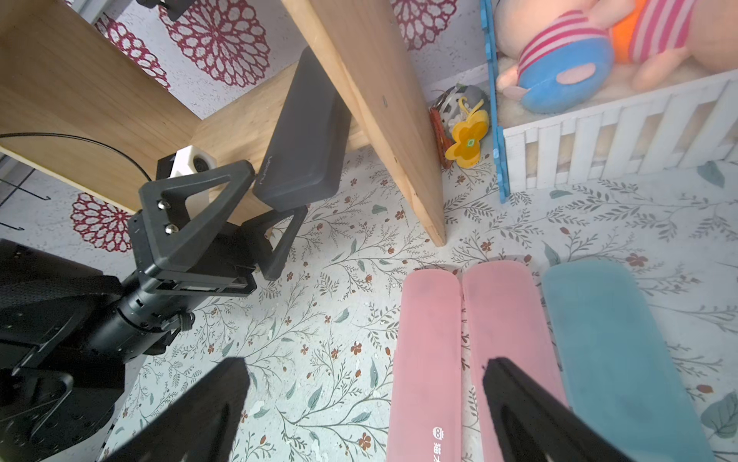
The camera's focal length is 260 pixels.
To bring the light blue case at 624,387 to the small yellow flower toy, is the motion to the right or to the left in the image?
Left.
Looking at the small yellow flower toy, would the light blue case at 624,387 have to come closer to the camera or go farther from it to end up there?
Farther.
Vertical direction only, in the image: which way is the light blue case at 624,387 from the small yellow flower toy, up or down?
Down.
